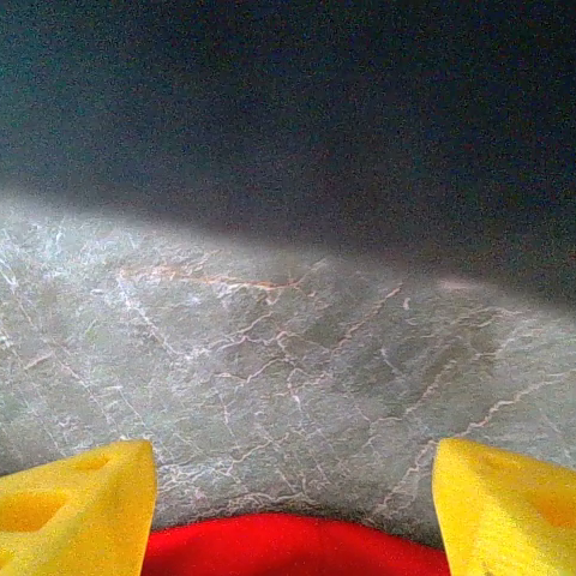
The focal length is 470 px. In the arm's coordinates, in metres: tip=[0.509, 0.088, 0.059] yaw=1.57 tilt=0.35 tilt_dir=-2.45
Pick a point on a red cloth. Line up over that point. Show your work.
Red cloth: at (256, 545)
Where the gripper would land: (322, 389)
Error right in the picture ≈ -0.018 m
Error up in the picture ≈ -0.047 m
Picture right, in the arm's axes = (cos(yaw), sin(yaw)) = (cos(1.57), sin(1.57)) = (0.001, 1.000)
Picture up, in the arm's axes = (-sin(yaw), cos(yaw)) = (-1.000, 0.001)
Move = error right * picture right + error up * picture up = -0.018 * (0.001, 1.000) + (-0.047) * (-1.000, 0.001) = (0.047, -0.018) m
New position = tip + move = (0.509, 0.088) + (0.047, -0.018) = (0.556, 0.070) m
Length of the move = sqrt(0.047^2 + (-0.018)^2) = 0.050 m
Lined up already (within 0.02 m)? 0.050 >= 0.02, so no
